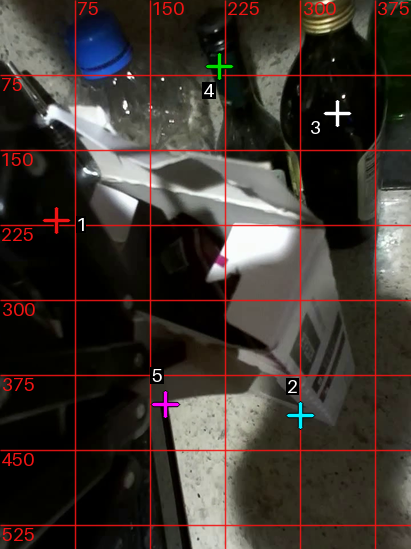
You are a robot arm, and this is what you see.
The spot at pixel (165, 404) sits 0.428 m from the camera.
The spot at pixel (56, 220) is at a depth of 0.092 m.
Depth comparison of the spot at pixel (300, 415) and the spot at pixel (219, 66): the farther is the spot at pixel (300, 415).
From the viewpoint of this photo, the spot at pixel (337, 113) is 0.326 m away.
